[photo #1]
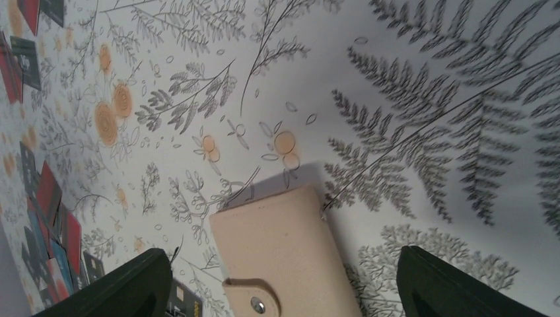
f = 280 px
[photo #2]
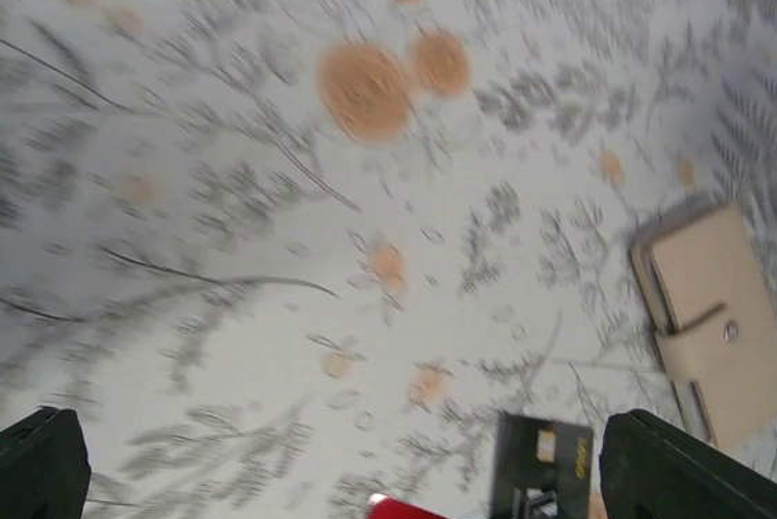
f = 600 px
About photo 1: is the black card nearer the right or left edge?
left
